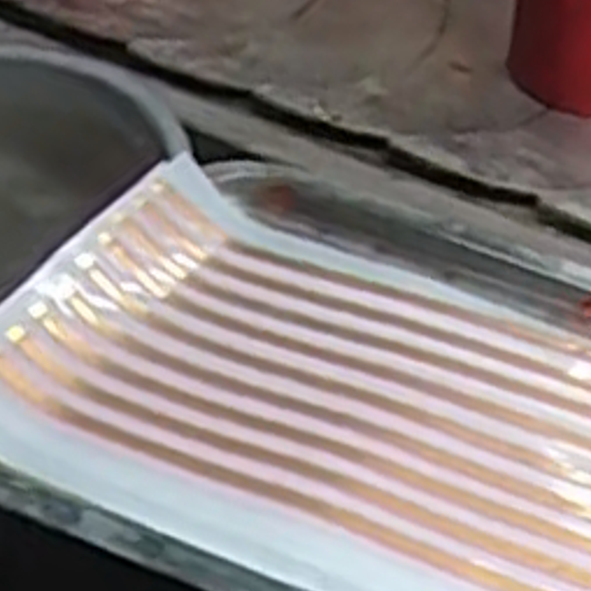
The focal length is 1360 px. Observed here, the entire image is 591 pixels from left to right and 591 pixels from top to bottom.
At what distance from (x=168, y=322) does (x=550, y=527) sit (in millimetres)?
148

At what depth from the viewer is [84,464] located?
0.44 m

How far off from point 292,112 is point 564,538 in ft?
0.99

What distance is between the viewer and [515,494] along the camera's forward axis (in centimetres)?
44.8

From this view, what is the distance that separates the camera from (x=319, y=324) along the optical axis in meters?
0.50

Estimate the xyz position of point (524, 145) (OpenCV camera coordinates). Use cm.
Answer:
(10.9, -7.1, 63.8)

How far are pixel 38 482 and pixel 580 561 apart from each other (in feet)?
0.56

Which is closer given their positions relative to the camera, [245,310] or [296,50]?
[245,310]

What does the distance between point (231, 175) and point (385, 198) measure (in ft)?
0.21

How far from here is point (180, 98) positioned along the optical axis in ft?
2.16

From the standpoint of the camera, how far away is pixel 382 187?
585 millimetres

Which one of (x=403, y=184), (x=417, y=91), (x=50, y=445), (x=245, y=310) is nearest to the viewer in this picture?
(x=50, y=445)

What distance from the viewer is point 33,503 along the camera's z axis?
42.2 centimetres

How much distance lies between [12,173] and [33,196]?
0.069ft

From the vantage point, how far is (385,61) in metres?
0.69

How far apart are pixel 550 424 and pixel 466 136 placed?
0.20m

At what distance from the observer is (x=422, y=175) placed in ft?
1.98

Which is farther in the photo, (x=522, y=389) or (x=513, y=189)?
(x=513, y=189)

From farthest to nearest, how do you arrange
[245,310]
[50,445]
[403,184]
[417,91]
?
[417,91] > [403,184] > [245,310] > [50,445]

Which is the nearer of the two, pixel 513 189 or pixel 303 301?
pixel 303 301

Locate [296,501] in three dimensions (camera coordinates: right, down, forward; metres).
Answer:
(0.001, 0.066, 0.441)

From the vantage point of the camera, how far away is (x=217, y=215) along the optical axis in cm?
54.5

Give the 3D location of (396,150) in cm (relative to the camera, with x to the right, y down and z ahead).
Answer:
(4.6, -6.7, 62.2)
